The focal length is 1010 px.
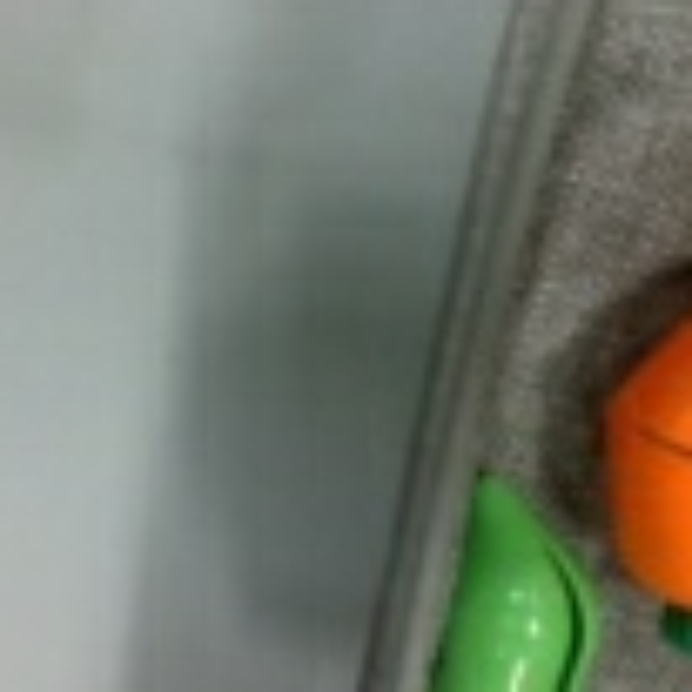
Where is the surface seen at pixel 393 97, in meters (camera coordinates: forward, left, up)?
(0.266, -0.012, 0.064)

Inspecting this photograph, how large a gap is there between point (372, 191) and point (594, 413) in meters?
0.11

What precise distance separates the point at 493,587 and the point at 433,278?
119 millimetres

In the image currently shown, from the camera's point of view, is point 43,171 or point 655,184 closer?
point 655,184

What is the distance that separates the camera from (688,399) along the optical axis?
0.16 metres

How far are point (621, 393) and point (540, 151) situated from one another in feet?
0.19

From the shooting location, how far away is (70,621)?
0.30m

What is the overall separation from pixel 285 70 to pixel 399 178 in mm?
40

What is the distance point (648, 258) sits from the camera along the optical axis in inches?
7.06

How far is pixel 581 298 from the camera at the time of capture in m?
0.18

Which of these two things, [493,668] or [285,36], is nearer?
[493,668]

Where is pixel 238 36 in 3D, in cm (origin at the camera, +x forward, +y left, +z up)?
(26.1, 2.7, 7.7)

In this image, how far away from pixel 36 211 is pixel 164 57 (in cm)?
5.3

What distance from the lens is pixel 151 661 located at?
31.0 cm

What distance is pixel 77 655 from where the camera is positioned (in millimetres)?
308

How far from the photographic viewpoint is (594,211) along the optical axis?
0.18 metres

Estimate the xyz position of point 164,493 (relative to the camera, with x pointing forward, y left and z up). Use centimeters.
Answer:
(29.7, 5.3, -4.3)

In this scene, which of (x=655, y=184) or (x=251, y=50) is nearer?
(x=655, y=184)

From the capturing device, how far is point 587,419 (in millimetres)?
190

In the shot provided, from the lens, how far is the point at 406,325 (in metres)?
0.29
